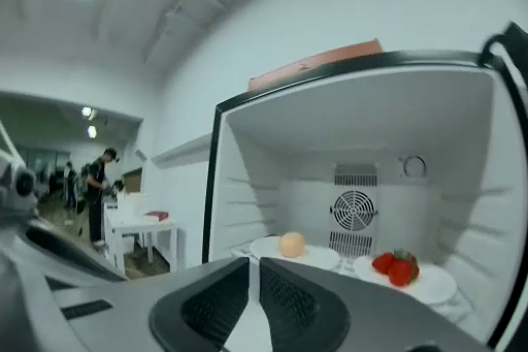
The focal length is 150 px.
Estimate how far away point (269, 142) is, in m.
0.325
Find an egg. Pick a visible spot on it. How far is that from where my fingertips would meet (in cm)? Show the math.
Where the fingertips would meet: pixel (245, 256), depth ≈ 10.7 cm
Egg: pixel (292, 246), depth ≈ 23.7 cm
Ahead = object depth − fingertip depth = 23.7 − 10.7 = 13.0 cm
Right of the fingertips ≈ 6.8 cm
Down from the fingertips ≈ 4.8 cm
Total distance = √(ahead² + right² + down²) = √(13.0² + 6.8² + 4.8²) = 15.4 cm
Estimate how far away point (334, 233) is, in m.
0.310
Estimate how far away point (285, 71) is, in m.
0.226
